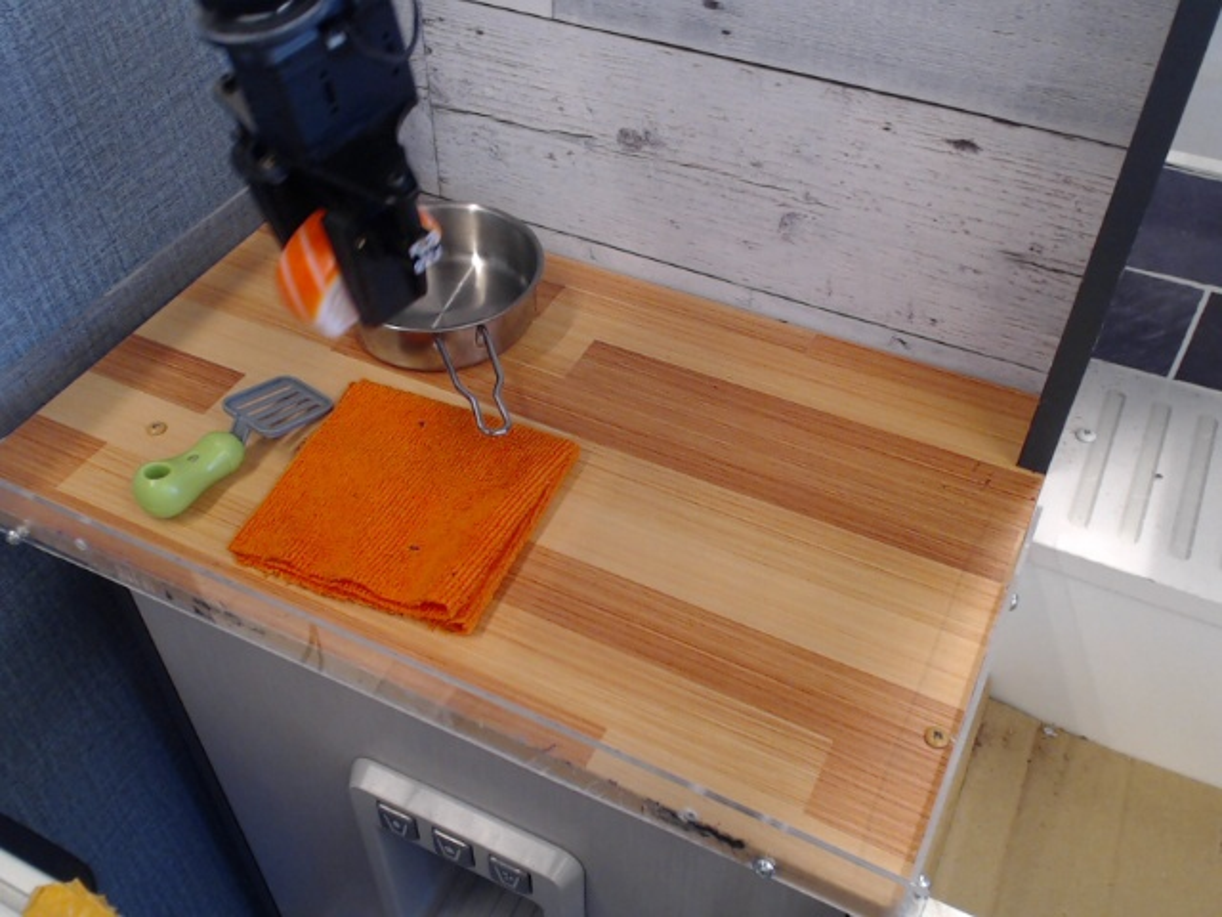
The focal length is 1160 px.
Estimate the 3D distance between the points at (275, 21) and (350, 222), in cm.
6.2
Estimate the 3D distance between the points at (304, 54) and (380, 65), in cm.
2.9
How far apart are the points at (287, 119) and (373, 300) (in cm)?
6.6
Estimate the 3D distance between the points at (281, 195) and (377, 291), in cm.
5.2
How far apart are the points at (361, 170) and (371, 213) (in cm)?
1.4
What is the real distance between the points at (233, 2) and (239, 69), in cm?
2.9
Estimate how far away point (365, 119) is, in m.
0.368
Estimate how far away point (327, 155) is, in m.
0.363
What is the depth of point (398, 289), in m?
0.403
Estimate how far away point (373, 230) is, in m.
0.369
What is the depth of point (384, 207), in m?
0.368
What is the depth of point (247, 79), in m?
0.353
